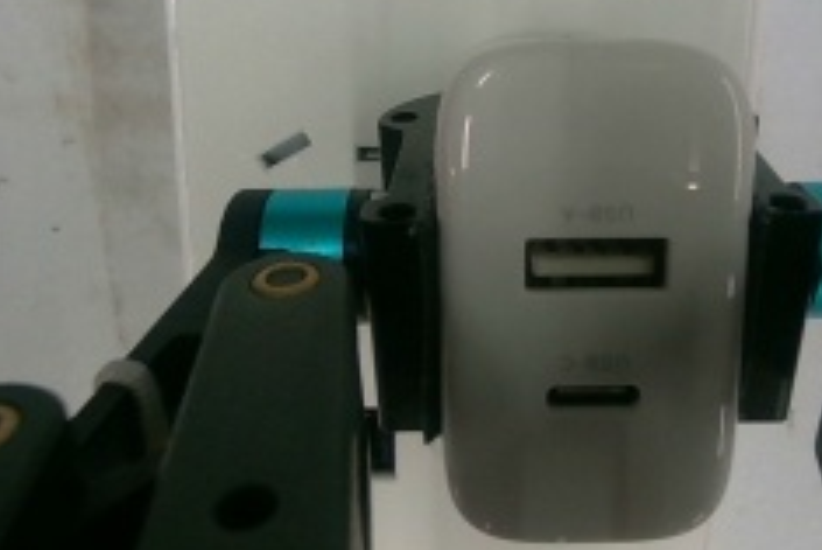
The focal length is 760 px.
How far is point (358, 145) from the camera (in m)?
0.11
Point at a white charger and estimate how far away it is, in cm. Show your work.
Position in the image: (596, 131)
Opposite edges: (594, 43), (594, 541)
Span in pixels = 541 - 43 = 498 px
True span ≈ 5.7 cm
Depth = focal length * true span / span in pixels = 760 * 5.7 / 498 = 8.7 cm
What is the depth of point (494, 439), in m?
0.09
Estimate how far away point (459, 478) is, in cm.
8.9
